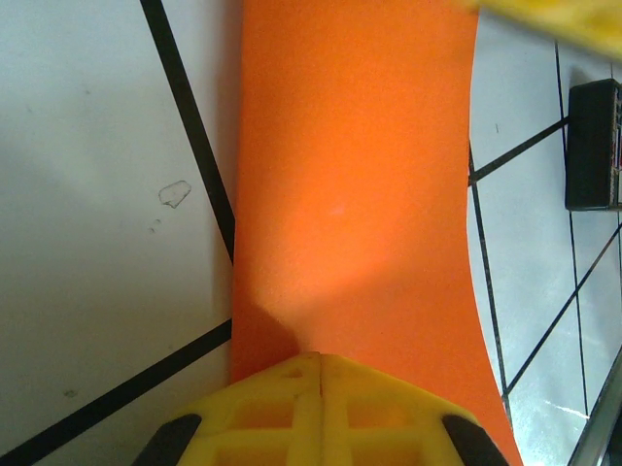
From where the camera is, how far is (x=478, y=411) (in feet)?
0.499

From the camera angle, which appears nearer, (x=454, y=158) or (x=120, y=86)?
(x=120, y=86)

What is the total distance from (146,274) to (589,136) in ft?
0.747

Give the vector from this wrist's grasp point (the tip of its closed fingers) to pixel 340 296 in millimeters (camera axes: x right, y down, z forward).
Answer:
(7, -19, 5)

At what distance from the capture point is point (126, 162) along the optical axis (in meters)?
0.066

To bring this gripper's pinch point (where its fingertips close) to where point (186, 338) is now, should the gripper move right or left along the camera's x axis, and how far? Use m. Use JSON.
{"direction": "left", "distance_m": 0.025}

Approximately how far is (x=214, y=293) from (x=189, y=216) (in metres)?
0.016

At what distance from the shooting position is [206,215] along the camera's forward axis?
0.250 feet

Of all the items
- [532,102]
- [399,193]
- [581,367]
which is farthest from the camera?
[581,367]

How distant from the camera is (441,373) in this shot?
0.133m

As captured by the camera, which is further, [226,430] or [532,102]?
[532,102]

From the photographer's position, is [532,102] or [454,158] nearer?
[454,158]

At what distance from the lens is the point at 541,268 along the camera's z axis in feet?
0.630

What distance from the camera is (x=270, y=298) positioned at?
8.5 centimetres

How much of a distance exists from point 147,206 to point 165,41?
1.19 inches

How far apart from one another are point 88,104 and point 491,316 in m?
0.157

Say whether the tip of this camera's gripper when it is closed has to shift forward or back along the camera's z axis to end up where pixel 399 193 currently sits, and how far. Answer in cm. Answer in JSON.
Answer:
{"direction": "forward", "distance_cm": 1.9}

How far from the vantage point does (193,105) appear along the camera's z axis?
0.074 meters

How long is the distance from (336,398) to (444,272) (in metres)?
0.075

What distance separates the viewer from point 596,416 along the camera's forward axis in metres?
0.271

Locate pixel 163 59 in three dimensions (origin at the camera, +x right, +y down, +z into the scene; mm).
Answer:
(-26, -32, 69)

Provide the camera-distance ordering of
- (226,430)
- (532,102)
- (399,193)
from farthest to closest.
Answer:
1. (532,102)
2. (399,193)
3. (226,430)

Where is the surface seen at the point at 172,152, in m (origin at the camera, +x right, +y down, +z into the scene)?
(-0.025, -0.015, 0.071)

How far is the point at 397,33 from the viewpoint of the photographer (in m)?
0.108

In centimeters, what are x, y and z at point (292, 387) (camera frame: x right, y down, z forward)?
(-0.3, 2.9, 7.4)

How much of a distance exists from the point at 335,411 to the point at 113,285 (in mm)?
44

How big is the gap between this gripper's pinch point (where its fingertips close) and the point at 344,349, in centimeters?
1.1
